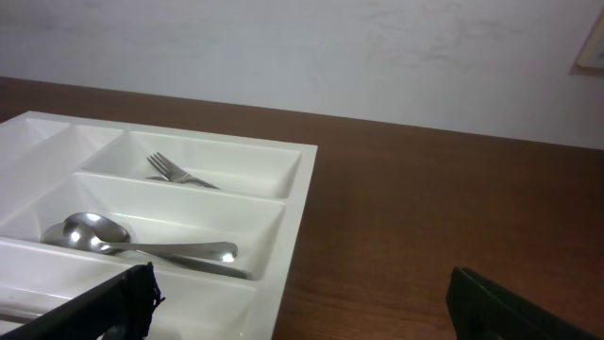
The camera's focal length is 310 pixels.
can u tell if the metal fork near (168, 169) is left or right of gripper Answer: left
Would the gripper still be short of the metal fork near (168, 169) after advancing 0.54 m in the direction it points? Answer: no
What's the distance to the spoon near (91, 232) from the camera position, in metres? Answer: about 0.306 m
Which side of the fingers is the spoon near (91, 232) on, and how far over, in metres? Answer: left by 0.211 m
